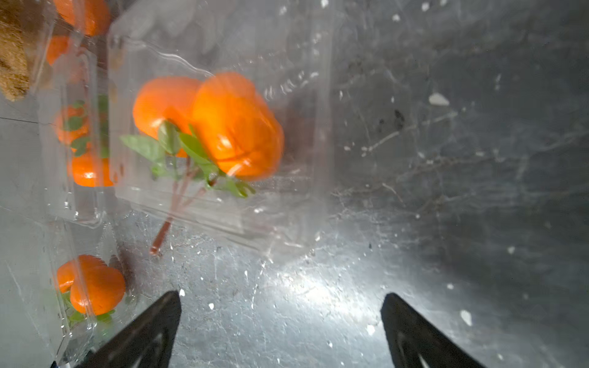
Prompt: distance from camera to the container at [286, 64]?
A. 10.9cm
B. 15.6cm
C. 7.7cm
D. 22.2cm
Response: B. 15.6cm

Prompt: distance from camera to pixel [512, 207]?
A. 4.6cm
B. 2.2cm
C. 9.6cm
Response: C. 9.6cm

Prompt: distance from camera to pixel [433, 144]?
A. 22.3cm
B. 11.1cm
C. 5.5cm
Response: B. 11.1cm

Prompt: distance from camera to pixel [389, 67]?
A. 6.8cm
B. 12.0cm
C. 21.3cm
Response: B. 12.0cm

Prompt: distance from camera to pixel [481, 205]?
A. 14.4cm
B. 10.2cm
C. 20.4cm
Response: B. 10.2cm

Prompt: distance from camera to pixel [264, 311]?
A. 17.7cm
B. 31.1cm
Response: A. 17.7cm

